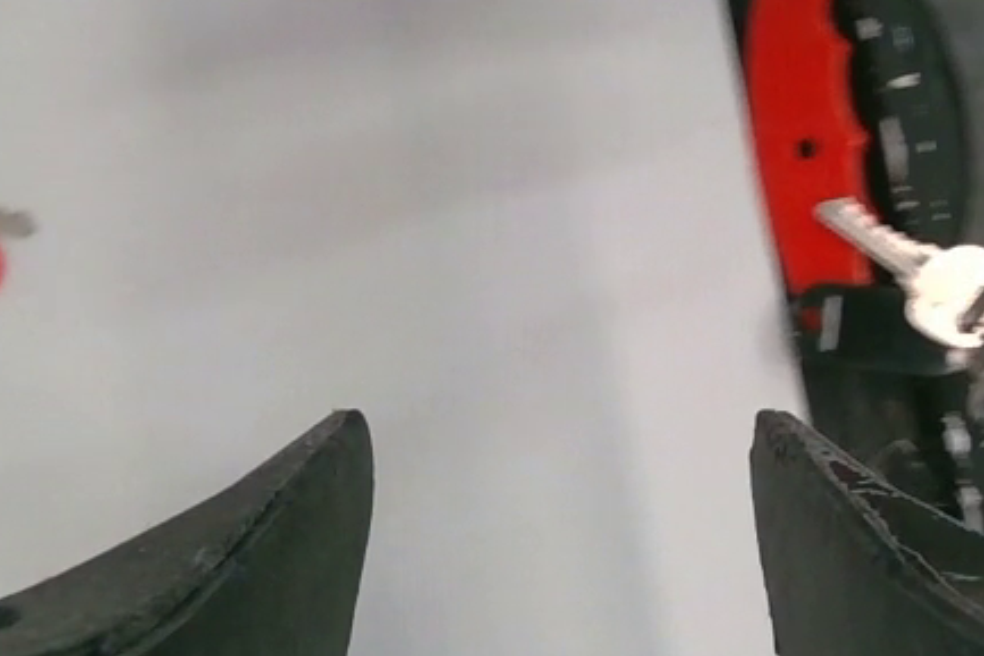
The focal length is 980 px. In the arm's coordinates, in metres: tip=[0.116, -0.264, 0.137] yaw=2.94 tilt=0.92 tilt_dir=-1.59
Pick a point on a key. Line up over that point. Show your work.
Key: at (957, 282)
Spot straight below the gripper: (675, 385)
Gap right in the image ~ 0.074 m
Gap up in the image ~ 0.027 m
Image right, in the arm's axes = (cos(yaw), sin(yaw)) = (cos(2.94), sin(2.94)) = (-0.980, 0.200)
Image up, in the arm's axes = (-sin(yaw), cos(yaw)) = (-0.200, -0.980)
Move = gap right * image right + gap up * image up = 0.074 * (-0.980, 0.200) + 0.027 * (-0.200, -0.980) = (-0.078, -0.012) m
Target = tip + move = (0.116, -0.264) + (-0.078, -0.012) = (0.038, -0.276) m
Length of the move = sqrt((-0.078)**2 + (-0.012)**2) = 0.079 m
Lined up before moving (within 0.02 m)? 0.079 >= 0.02, so no
